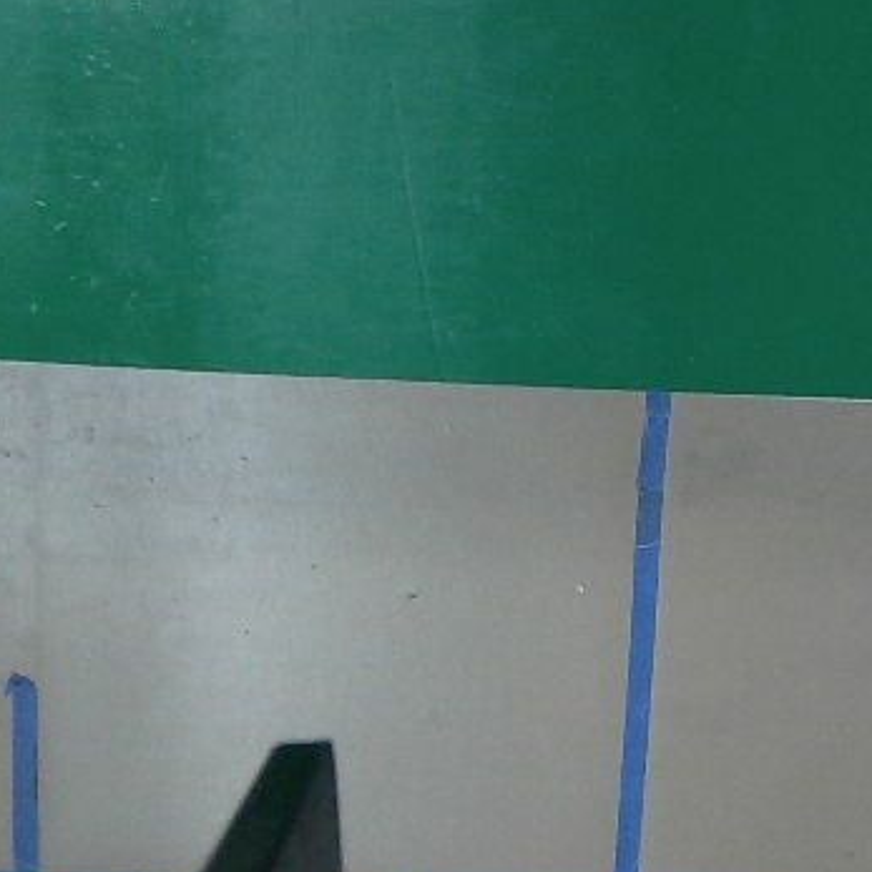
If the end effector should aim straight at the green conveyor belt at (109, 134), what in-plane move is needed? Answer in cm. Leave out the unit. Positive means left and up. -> 16.9, 9.8
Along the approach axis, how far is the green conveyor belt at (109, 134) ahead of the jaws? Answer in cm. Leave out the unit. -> 22.5
